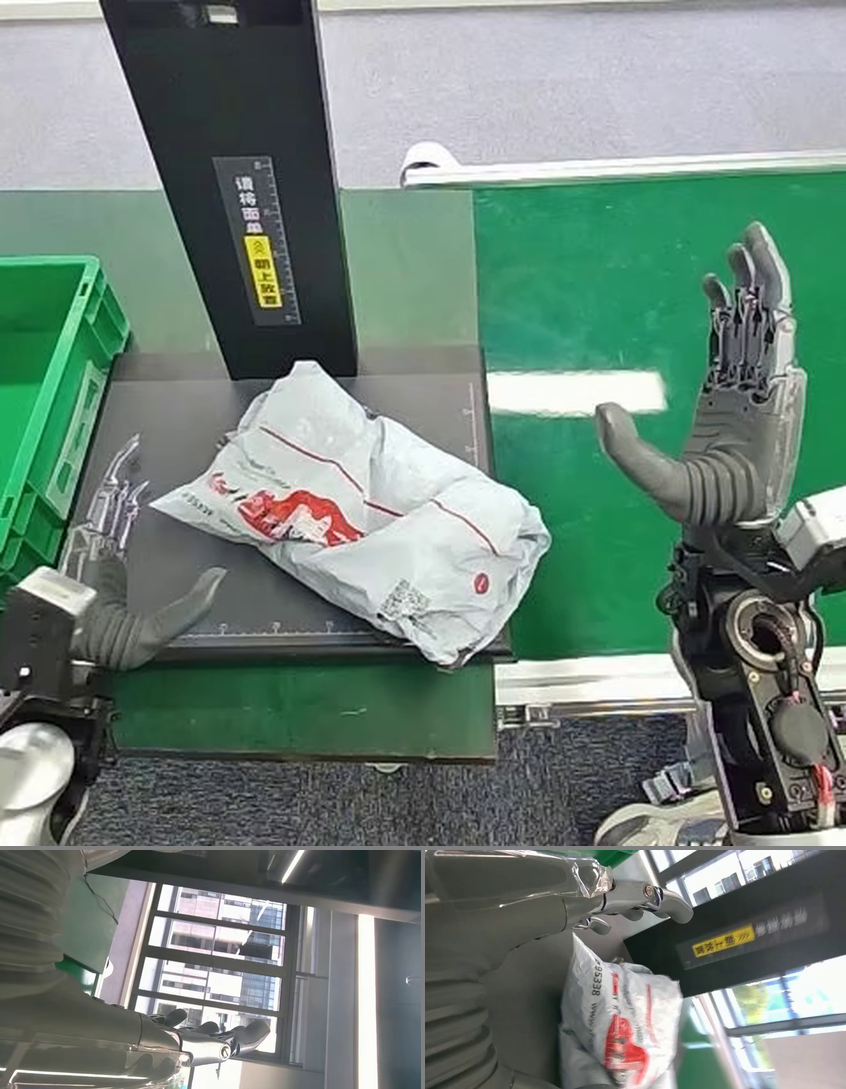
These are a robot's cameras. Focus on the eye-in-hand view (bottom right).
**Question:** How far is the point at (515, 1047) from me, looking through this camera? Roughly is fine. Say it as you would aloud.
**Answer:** Two hundred one millimetres

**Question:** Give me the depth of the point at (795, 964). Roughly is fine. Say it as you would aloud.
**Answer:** Two hundred ninety-one millimetres

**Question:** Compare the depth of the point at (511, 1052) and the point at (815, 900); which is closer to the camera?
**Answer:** The point at (511, 1052)

